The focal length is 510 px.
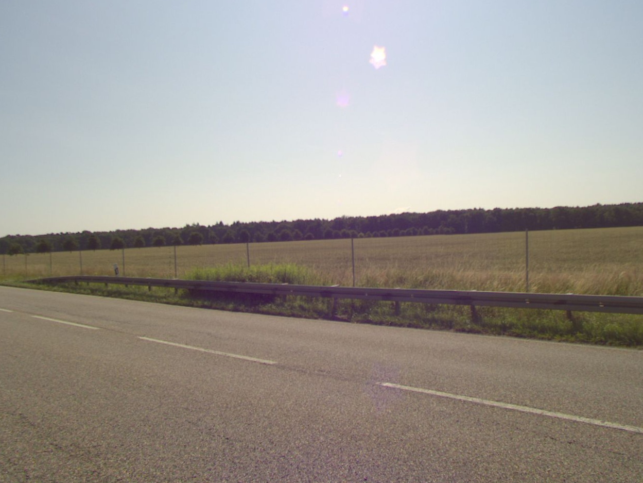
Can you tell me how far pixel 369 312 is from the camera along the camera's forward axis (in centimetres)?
1301

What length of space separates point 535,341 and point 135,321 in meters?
9.64

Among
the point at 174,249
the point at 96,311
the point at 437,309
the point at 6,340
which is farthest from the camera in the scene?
the point at 174,249

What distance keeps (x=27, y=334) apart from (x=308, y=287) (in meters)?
7.01

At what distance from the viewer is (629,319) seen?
9.43 metres

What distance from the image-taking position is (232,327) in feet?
38.8

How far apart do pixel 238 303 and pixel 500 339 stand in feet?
28.7

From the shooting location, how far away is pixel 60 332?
11616 mm

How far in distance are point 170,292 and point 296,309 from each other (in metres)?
7.44

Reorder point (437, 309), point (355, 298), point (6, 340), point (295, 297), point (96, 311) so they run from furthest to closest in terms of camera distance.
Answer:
point (96, 311) > point (295, 297) > point (355, 298) > point (437, 309) > point (6, 340)

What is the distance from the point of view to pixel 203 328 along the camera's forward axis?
11732mm

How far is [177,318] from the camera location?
13825mm

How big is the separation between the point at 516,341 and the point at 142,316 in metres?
10.2

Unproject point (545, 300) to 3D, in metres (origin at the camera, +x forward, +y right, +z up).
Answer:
(9.73, 4.29, -1.10)

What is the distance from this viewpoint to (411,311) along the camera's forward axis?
40.0ft

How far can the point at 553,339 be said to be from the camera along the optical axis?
906 cm

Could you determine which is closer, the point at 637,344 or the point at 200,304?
the point at 637,344

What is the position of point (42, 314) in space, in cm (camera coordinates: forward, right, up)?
(1541, -827, -210)

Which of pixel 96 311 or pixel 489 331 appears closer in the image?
pixel 489 331

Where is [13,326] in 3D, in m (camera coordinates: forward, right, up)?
(12.60, -7.47, -2.00)

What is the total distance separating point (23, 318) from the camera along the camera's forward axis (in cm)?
1431

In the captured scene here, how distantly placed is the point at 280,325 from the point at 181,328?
2.31m

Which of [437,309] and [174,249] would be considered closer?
[437,309]
